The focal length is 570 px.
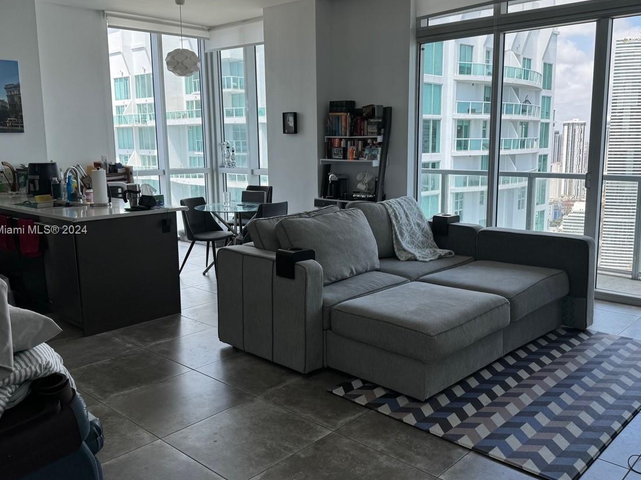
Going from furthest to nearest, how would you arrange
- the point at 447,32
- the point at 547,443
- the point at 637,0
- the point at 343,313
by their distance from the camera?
the point at 447,32 → the point at 637,0 → the point at 343,313 → the point at 547,443

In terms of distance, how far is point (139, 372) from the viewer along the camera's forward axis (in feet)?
11.7

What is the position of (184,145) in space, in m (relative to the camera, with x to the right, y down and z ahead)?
(-1.92, -1.34, 8.13)

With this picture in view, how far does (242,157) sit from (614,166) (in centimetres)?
496

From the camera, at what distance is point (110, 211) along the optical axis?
4.37 metres

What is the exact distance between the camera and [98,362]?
373 centimetres

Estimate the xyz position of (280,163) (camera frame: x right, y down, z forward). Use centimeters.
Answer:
(-49, -92, 691)

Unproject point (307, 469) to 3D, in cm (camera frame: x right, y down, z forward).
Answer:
(-5, 99, 247)

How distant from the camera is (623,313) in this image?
4457mm

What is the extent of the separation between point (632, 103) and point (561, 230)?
48.1 inches

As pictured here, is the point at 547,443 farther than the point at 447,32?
No

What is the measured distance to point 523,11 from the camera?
16.5 feet

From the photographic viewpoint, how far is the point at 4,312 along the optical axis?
174 cm

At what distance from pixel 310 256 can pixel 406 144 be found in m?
2.94

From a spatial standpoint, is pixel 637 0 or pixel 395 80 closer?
pixel 637 0

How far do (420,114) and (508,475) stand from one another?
4244 mm

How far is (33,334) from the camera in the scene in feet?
6.13

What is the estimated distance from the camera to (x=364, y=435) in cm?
274

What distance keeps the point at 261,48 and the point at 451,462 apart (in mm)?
6296

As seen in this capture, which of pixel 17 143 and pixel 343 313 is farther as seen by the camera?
pixel 17 143

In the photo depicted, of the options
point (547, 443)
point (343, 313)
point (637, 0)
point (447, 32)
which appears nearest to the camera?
point (547, 443)

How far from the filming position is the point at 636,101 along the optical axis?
4.59m

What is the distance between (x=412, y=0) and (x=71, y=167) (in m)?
3.65
